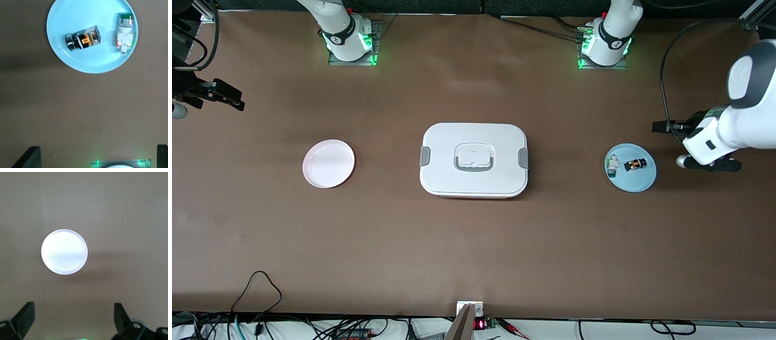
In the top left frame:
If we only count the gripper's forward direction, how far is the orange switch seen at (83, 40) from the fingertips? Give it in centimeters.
Looks like 23.6 cm.
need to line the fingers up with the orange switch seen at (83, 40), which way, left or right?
Left, no doubt.
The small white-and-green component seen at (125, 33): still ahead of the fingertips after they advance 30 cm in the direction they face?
nope
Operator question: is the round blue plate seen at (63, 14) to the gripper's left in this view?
yep
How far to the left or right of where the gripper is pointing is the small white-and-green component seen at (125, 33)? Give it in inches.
1.3 in to the right to line up with the small white-and-green component seen at (125, 33).
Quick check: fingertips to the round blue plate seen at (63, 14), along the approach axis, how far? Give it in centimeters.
About 24.6 cm, forward only.
